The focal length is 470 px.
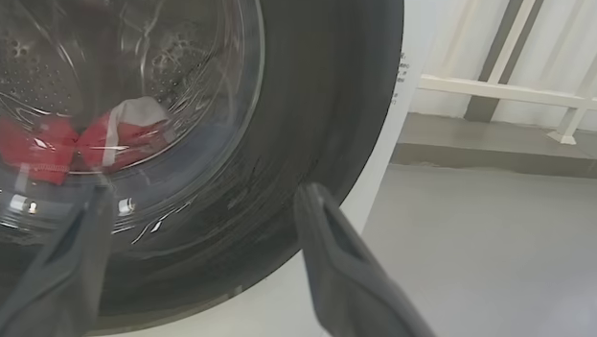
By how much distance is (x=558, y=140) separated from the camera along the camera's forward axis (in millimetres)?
1779

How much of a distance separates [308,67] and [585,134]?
70.68 inches

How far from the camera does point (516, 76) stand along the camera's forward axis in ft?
5.57

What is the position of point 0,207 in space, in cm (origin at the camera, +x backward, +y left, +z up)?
(-36.1, 25.4, -3.7)

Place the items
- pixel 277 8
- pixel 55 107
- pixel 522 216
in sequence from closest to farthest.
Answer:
pixel 277 8 < pixel 55 107 < pixel 522 216

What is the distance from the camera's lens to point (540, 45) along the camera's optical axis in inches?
64.39

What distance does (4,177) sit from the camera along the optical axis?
385 mm

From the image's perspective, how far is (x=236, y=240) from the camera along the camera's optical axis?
0.39 meters

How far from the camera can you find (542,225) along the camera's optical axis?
4.443 feet

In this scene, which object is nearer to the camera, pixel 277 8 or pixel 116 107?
pixel 277 8

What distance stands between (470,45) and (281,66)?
1.45m

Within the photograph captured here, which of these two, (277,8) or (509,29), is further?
(509,29)

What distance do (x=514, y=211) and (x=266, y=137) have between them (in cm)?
118.5

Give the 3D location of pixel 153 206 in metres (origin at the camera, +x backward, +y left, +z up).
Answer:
(-0.404, 0.128, -0.036)

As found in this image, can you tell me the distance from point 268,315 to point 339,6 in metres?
0.34

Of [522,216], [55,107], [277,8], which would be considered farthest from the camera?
[522,216]

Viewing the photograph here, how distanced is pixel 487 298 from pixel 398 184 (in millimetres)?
427

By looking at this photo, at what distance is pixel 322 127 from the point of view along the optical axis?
1.195ft

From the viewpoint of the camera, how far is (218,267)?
1.293 feet

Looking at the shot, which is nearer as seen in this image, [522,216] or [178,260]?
[178,260]

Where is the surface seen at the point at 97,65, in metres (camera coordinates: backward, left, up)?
(-0.402, 0.186, 0.095)

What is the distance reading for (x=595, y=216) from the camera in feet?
4.83

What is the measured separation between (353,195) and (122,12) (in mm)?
269
